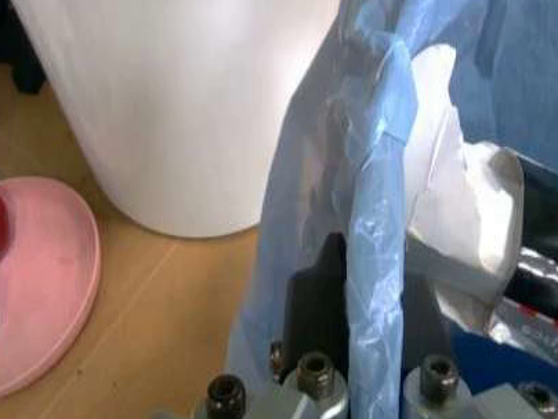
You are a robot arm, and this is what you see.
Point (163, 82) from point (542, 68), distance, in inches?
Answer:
12.3
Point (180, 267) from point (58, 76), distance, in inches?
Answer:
7.5
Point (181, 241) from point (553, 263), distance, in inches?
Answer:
18.9
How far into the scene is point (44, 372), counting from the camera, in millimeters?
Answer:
480
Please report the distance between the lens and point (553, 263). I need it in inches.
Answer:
4.2
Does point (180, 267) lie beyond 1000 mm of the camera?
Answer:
no
